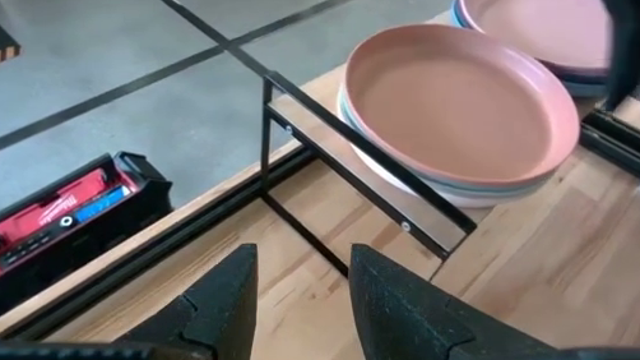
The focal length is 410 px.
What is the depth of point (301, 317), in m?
0.405
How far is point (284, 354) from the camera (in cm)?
38.2
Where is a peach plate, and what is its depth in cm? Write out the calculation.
Position in the image: (460, 105)
Opposite edges: (369, 37), (548, 174)
Apparent span = √((548 − 369)² + (174 − 37)²) = 225 px
Actual span ≈ 18.7 cm
Depth = focal length × actual span / apparent span = 410 × 18.7 / 225 = 34.1 cm
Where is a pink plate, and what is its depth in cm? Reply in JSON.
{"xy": [537, 10], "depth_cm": 44.6}
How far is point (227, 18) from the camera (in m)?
2.464
